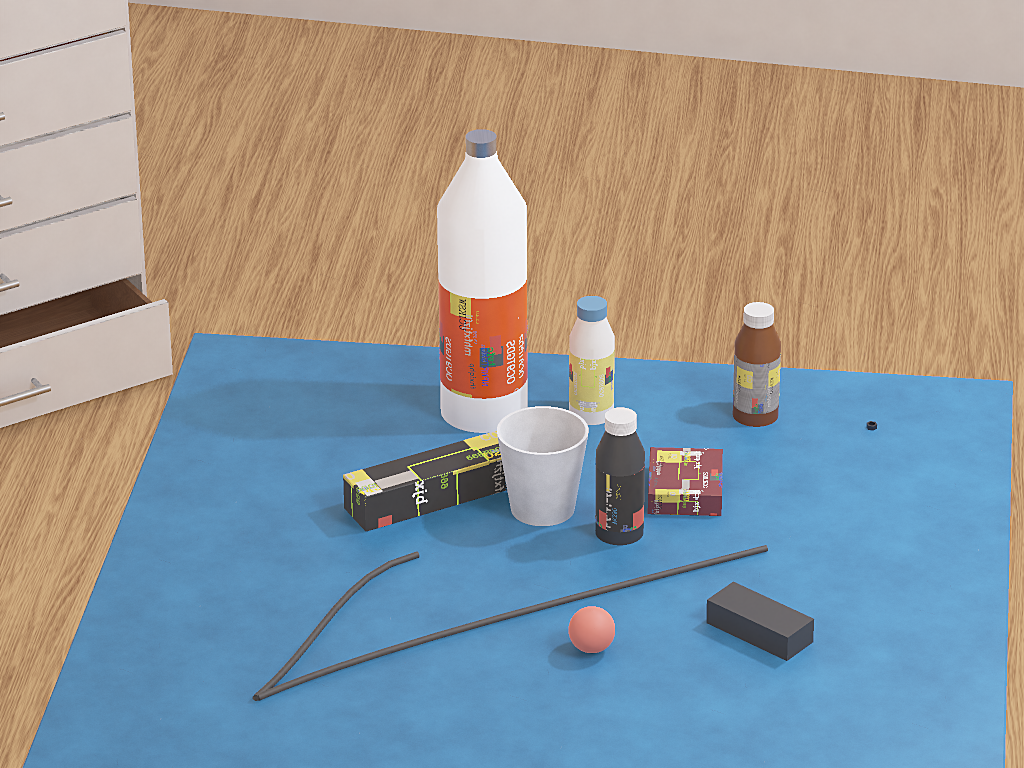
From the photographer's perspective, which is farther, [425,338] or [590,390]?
[425,338]

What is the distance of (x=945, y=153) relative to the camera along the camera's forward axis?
5.976 m

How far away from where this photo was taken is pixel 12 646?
15.783 feet

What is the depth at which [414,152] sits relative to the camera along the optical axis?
5.990 m

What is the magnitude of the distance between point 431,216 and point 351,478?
2.247 metres

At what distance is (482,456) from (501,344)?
0.423ft

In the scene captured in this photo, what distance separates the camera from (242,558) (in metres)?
3.540

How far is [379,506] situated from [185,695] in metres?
0.321

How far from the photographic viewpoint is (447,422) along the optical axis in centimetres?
374.9

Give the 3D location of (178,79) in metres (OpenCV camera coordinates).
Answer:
(-0.558, -0.509, 6.222)

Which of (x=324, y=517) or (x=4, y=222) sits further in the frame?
(x=4, y=222)

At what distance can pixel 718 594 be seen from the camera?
11.275 feet

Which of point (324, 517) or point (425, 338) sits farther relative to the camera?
point (425, 338)

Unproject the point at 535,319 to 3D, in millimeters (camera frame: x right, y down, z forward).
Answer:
(35, -96, 5527)

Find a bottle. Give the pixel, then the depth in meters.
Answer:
(591, 361), 3.705 meters

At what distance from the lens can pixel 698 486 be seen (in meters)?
3.599

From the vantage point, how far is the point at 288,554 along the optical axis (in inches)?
139.57

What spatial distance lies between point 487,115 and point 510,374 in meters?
2.432
